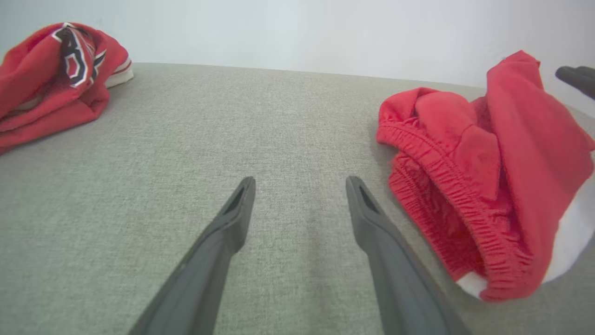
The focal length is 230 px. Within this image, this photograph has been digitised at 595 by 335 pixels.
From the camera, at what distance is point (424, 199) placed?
0.169 metres

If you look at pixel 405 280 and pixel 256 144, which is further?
pixel 256 144

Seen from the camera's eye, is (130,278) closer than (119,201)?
Yes

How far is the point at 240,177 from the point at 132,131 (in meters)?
0.129

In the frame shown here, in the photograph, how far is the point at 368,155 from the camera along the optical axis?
8.61 inches

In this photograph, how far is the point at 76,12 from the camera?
464 mm

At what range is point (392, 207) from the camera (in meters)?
0.181

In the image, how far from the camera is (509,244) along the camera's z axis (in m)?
0.128

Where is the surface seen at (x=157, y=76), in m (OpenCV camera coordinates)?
(-0.207, -0.151, 0.328)

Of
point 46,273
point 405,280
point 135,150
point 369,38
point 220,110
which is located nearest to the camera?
point 405,280

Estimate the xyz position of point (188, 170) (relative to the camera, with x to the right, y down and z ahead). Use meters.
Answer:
(-0.091, -0.007, 0.189)

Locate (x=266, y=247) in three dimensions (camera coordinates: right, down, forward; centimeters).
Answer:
(-2.1, 4.6, 15.2)

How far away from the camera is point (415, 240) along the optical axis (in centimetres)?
16.4

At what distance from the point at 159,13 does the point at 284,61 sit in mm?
295

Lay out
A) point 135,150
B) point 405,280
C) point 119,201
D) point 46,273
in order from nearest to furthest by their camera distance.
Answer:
point 405,280 < point 46,273 < point 119,201 < point 135,150

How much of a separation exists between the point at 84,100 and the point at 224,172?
0.181m

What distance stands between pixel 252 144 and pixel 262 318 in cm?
14.4

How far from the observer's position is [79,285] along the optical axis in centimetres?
12.7

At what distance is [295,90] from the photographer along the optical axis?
31.5 cm

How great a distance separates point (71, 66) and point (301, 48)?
1.542 ft

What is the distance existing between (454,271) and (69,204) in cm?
27.6

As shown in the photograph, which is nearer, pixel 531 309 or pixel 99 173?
pixel 531 309

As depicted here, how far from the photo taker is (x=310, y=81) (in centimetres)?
34.6
